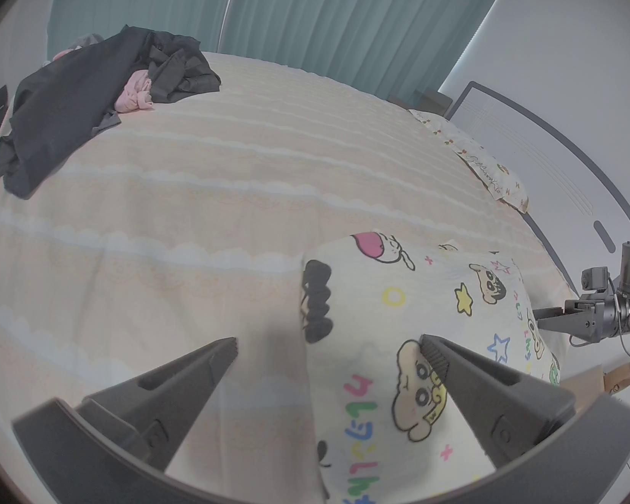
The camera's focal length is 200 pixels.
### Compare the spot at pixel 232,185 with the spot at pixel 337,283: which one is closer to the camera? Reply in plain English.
Comparing the spot at pixel 232,185 with the spot at pixel 337,283, the nearer to the camera is the spot at pixel 337,283.

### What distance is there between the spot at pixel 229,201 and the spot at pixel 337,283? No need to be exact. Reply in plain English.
The spot at pixel 229,201 and the spot at pixel 337,283 sit about 11cm from each other.

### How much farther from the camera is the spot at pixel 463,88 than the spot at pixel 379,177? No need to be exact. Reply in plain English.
The additional distance from the camera to the spot at pixel 463,88, beyond the spot at pixel 379,177, is 67cm.

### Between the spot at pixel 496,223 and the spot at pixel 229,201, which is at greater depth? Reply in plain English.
Given the spot at pixel 496,223 and the spot at pixel 229,201, the farther one from the lens is the spot at pixel 496,223.

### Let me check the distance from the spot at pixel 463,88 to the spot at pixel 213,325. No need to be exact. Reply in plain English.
Going straight from the spot at pixel 463,88 to the spot at pixel 213,325 covers 188cm.

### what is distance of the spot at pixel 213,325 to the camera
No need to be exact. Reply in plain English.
In this image, the depth of the spot at pixel 213,325 is roughly 10cm.

